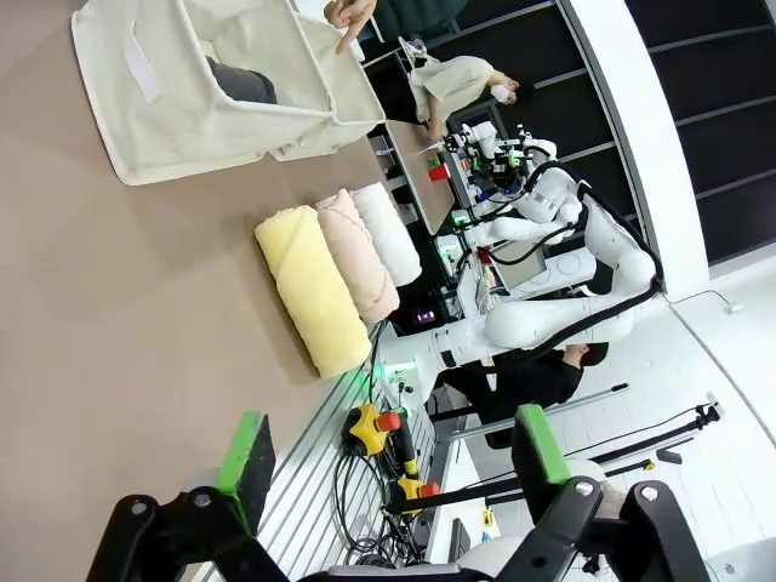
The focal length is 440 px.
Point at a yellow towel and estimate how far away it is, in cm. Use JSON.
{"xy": [313, 289], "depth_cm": 52.0}
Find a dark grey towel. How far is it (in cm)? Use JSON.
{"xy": [243, 83], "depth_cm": 45.5}
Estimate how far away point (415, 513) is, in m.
0.949
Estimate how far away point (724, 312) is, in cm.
317.4
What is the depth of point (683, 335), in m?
3.265
